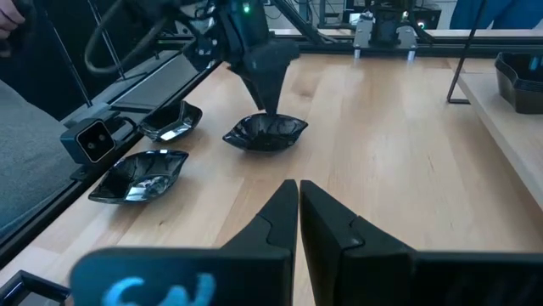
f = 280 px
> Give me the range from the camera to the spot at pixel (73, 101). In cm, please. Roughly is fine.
218 cm
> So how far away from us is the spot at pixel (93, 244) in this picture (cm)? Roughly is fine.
27 cm
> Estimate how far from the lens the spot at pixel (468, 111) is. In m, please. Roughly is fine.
0.40 m
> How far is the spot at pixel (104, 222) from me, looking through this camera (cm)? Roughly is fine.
29 cm
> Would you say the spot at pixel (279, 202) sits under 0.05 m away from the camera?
No
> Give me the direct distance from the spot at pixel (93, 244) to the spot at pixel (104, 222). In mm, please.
27 mm
